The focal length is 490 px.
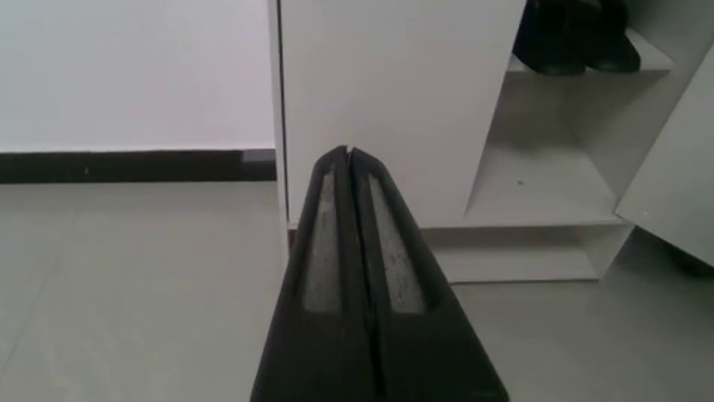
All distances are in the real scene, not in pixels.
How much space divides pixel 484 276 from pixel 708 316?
0.339 metres

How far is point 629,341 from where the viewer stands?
0.755 metres

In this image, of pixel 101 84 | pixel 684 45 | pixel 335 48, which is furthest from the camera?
pixel 101 84

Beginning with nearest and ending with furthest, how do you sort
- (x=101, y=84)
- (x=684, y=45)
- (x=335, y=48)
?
(x=335, y=48)
(x=684, y=45)
(x=101, y=84)

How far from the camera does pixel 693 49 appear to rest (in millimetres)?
597

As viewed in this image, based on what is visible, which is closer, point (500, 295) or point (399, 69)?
point (399, 69)

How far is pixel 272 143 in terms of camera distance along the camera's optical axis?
2.883 ft

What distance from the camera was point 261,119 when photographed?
2.784 feet

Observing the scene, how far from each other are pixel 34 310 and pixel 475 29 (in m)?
0.718

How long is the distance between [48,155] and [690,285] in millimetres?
1113

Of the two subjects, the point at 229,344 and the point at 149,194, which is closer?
the point at 229,344

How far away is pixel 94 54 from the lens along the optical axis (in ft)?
2.404

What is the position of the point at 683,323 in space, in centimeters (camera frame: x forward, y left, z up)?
(78.3, -48.4, -18.2)

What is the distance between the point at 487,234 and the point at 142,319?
1.843 ft

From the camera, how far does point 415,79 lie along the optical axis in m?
0.527

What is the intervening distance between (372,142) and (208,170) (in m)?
0.435

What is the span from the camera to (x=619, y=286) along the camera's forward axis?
32.28 inches

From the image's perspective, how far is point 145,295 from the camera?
28.52 inches

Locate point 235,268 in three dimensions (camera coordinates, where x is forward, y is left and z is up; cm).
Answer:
(77.5, 19.7, -10.9)

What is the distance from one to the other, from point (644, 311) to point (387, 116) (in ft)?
1.757

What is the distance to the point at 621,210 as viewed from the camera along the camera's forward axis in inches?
28.08

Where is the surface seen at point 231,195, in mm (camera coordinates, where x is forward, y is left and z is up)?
(878, 232, 10)

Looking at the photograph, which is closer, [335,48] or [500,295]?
[335,48]
